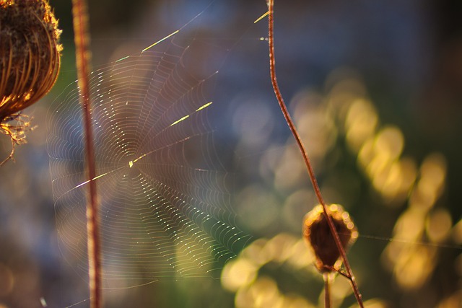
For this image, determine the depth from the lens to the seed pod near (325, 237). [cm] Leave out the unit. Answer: 58.6
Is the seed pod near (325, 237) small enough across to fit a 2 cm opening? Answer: No.
